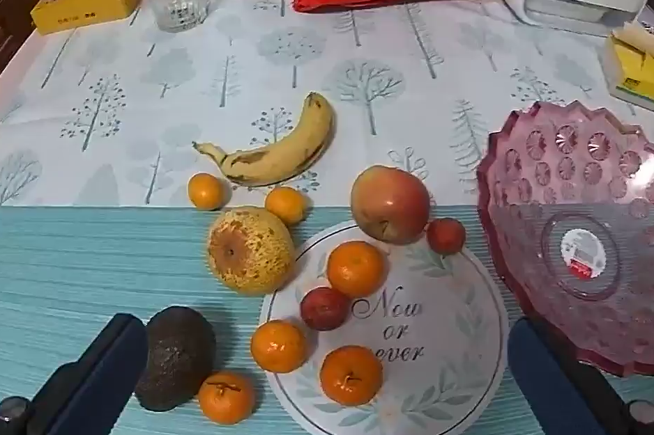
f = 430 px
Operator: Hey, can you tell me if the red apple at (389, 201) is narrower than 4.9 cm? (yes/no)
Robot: no
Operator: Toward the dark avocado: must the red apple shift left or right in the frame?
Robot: left
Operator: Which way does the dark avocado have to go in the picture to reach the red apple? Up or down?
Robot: up
